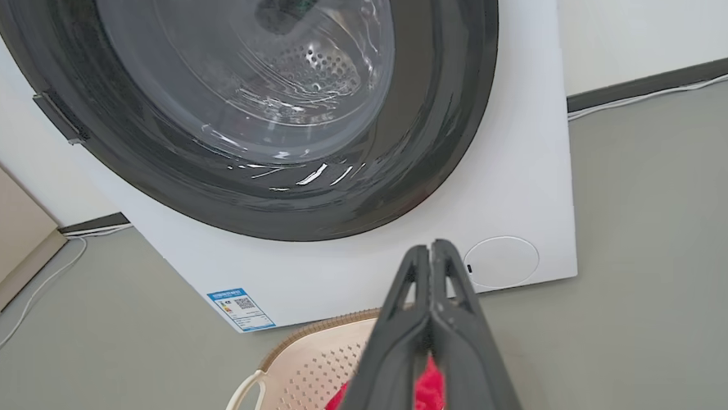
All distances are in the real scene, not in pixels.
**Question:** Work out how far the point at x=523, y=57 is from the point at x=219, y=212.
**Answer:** approximately 43.8 centimetres

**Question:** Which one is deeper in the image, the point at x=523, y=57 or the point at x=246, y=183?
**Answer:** the point at x=246, y=183

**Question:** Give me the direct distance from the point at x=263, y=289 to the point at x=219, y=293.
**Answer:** approximately 8.2 centimetres

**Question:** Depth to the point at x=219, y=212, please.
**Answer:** approximately 58.2 centimetres

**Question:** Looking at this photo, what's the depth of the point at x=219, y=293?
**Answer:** approximately 73.8 centimetres

